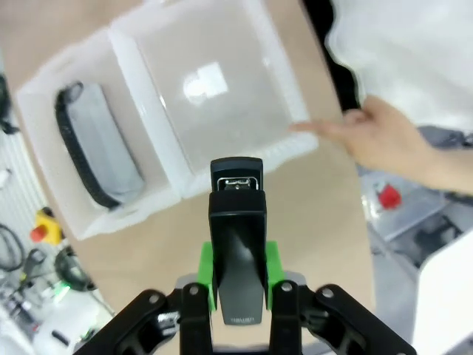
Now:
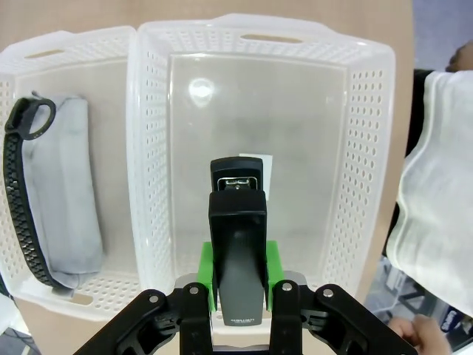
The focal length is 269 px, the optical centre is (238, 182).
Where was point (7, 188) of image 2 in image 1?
[65, 139]
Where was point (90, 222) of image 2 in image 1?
[124, 156]
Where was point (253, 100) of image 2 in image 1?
[192, 40]
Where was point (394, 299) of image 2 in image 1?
[440, 199]
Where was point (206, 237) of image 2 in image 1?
[200, 134]
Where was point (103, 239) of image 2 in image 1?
[137, 168]
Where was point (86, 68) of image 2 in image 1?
[92, 68]
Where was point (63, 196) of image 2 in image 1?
[102, 145]
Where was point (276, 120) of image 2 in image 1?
[210, 44]
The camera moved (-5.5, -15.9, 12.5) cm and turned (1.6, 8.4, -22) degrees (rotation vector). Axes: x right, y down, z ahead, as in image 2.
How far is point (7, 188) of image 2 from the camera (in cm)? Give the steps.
In image 1: (65, 139)
Lens distortion: too large to triangulate
Depth by eye ≈ 17.4 cm
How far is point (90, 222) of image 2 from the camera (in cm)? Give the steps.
In image 1: (124, 156)
Lens distortion: too large to triangulate
Depth by eye ≈ 27.2 cm
